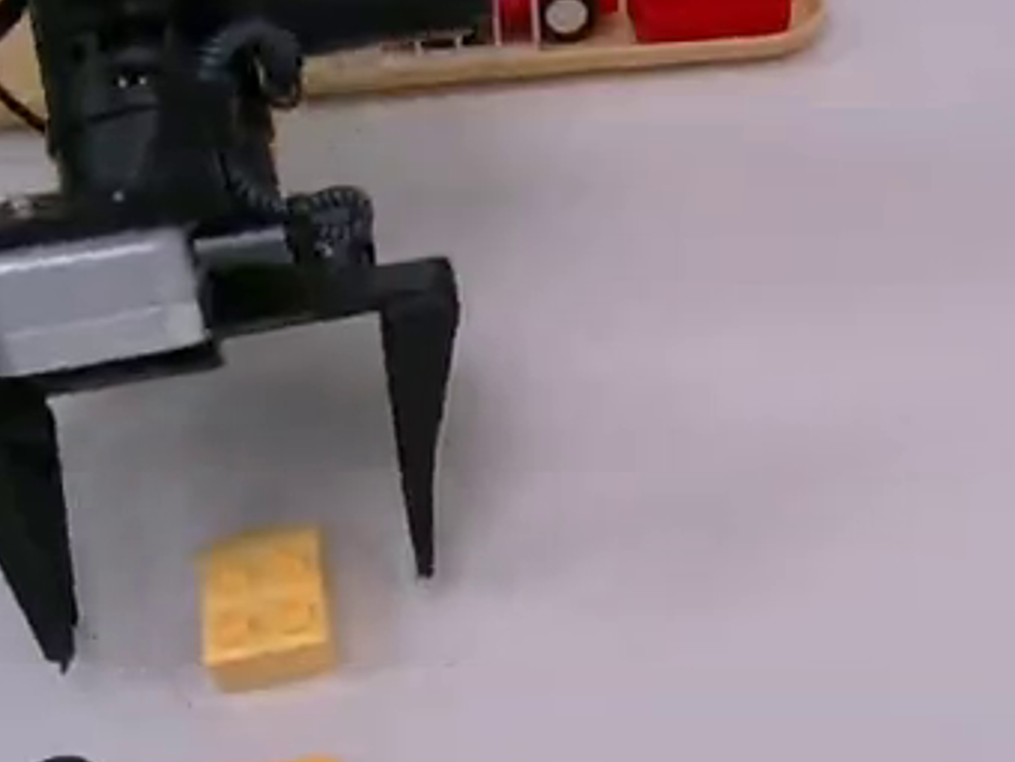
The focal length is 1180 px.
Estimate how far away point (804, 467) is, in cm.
37.6
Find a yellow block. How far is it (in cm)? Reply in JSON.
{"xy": [264, 587], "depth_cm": 31.7}
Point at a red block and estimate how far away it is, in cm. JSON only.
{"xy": [703, 1], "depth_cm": 48.9}
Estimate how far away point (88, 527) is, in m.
0.35
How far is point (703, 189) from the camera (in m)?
0.45
